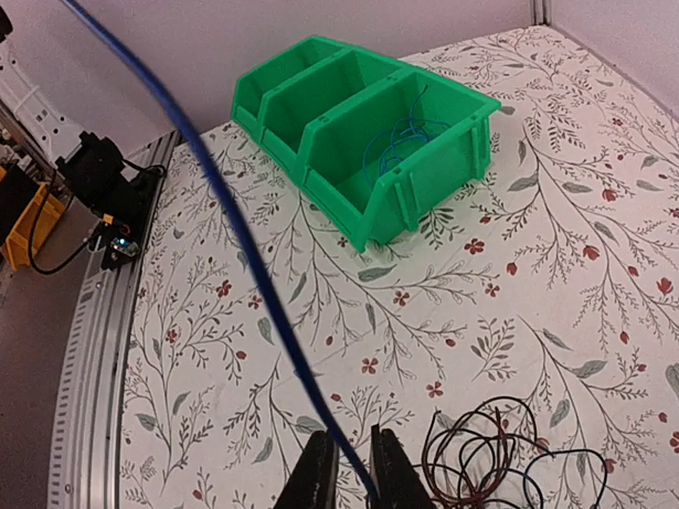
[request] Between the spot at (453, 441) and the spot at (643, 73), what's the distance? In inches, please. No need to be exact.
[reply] Around 21 inches, point to point.
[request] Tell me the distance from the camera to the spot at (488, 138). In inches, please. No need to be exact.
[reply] 13 inches.
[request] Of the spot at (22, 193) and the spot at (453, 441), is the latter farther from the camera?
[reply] nope
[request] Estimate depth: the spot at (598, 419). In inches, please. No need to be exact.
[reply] Looks like 8 inches.
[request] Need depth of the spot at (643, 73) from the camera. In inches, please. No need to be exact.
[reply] It's 14 inches away.
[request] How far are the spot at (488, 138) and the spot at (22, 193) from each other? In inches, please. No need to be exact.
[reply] ~31 inches
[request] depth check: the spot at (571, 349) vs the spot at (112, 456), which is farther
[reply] I'd go with the spot at (112, 456).
